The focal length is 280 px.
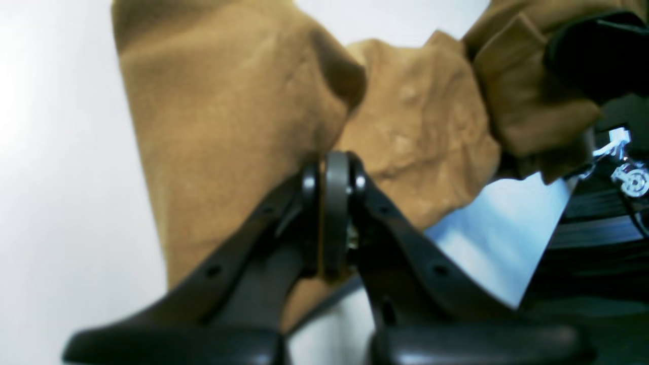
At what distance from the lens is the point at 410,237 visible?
0.075 m

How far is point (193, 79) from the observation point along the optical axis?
0.111 meters

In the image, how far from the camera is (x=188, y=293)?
5.6cm

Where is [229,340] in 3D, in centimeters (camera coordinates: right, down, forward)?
(-1.4, 2.2, 3.9)

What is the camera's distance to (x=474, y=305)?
0.178 feet

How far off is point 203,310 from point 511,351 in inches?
2.05

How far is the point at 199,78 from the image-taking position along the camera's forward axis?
4.37 inches

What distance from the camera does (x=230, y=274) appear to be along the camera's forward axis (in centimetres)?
6.2

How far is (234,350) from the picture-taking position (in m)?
0.038

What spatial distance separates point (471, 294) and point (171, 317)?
0.194ft

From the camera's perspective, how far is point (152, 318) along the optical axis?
0.166 ft

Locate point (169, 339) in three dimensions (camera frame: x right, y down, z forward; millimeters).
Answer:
(-23, 22, 39)

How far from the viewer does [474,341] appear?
0.039 m

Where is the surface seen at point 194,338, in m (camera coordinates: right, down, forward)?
(-0.019, 0.022, 0.039)
